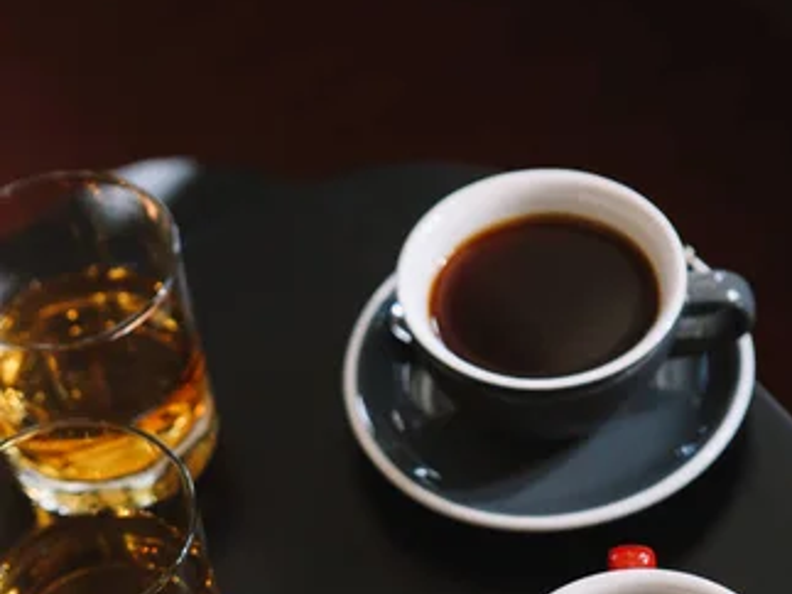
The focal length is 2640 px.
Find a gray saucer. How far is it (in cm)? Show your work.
Pixel: (540, 472)
Opposite edges: (354, 428), (727, 443)
Size in pixels = sqrt((727 - 354)**2 + (443 - 428)**2) = 373 px
True size ~ 13.1 cm
Depth = focal length * true size / size in pixels = 2640 * 13.1 / 373 = 92.7 cm
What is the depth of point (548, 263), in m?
0.941
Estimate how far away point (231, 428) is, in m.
0.958
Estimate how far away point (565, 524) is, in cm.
90.1
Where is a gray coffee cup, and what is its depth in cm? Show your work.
Pixel: (604, 381)
Opposite edges: (396, 300), (753, 303)
Size in pixels = sqrt((753 - 396)**2 + (303 - 300)**2) = 357 px
True size ~ 12.3 cm
Depth = focal length * true size / size in pixels = 2640 * 12.3 / 357 = 91.0 cm
